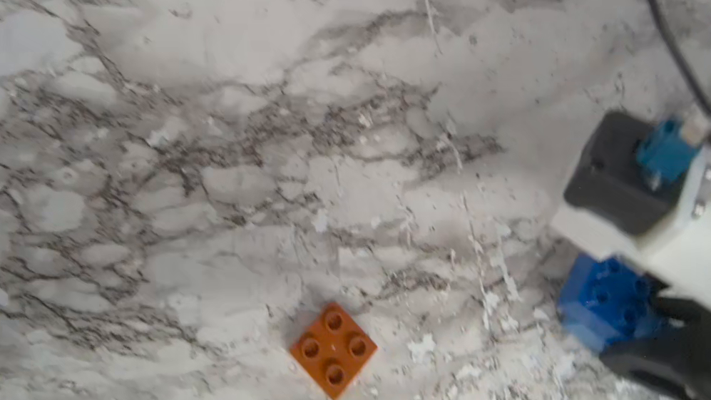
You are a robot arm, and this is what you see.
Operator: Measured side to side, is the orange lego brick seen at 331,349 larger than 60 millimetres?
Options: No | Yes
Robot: No
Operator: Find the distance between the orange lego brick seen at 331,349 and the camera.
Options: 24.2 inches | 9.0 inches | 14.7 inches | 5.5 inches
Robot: 9.0 inches
